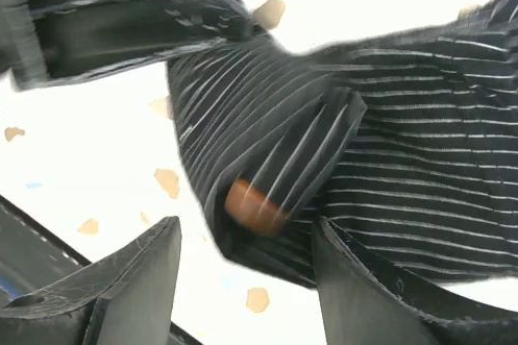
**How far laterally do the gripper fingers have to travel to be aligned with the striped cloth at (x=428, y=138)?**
6.5 cm right

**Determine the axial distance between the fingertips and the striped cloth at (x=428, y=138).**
2.1 cm

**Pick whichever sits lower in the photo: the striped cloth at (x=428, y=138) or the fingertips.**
the fingertips

